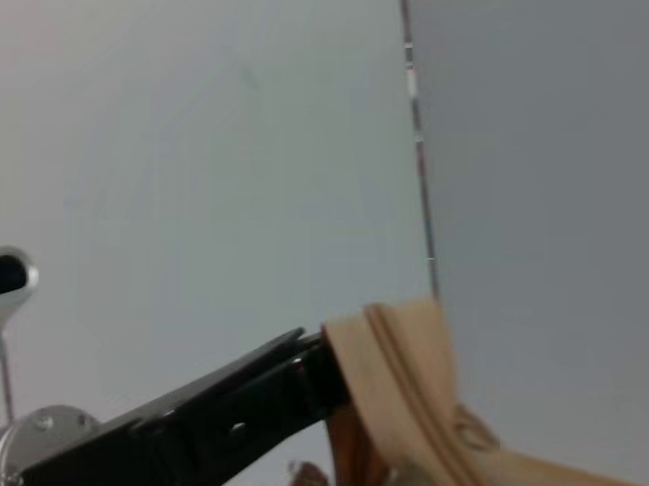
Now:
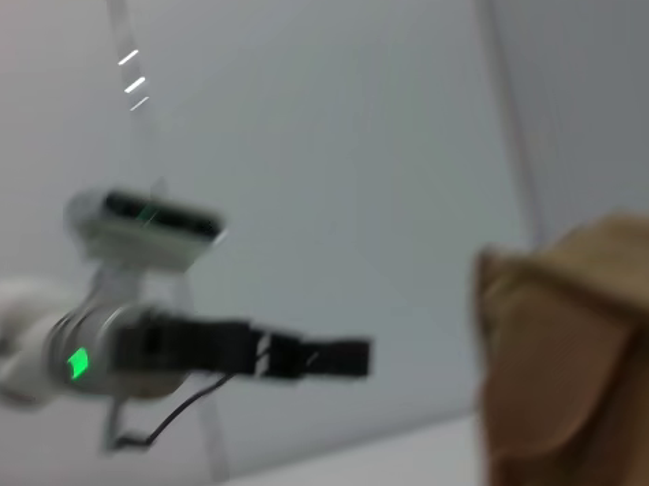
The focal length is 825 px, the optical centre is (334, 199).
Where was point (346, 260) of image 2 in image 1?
[240, 305]
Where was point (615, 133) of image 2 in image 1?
[558, 188]
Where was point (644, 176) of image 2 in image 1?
[586, 242]
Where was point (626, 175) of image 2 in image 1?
[566, 238]
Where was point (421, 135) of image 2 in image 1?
[340, 166]
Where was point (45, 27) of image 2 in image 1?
out of view
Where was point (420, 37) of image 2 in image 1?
[347, 52]
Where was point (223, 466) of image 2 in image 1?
out of view
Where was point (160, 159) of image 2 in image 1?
[20, 173]
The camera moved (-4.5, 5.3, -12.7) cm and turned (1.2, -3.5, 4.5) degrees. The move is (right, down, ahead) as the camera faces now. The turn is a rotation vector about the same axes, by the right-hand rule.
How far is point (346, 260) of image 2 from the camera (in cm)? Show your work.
In image 1: (240, 305)
Lens distortion: small
With the camera's turn undone = (240, 305) rotated by (-1.2, 3.5, -4.5) degrees = (300, 327)
Parallax in y = 327 - 260 = 67 px
Pixels from centre = 327 - 199 = 128 px
Depth = (focal length * move down - pixels from centre * move ahead) / parallax = (825 * 5.3 - 128 * (-12.7)) / 67 = (4372.5 - (-1625.6)) / 67 = 5998.1 / 67 = 89.5 cm
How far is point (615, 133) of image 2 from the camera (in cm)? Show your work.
In image 1: (558, 188)
Lens distortion: small
With the camera's turn undone = (558, 188) rotated by (-1.2, 3.5, -4.5) degrees = (612, 185)
Parallax in y = 185 - 133 = 52 px
Pixels from centre = 185 - 199 = -14 px
Depth = (focal length * move down - pixels from centre * move ahead) / parallax = (825 * 5.3 - (-14) * (-12.7)) / 52 = (4372.5 - 177.8) / 52 = 4194.7 / 52 = 80.7 cm
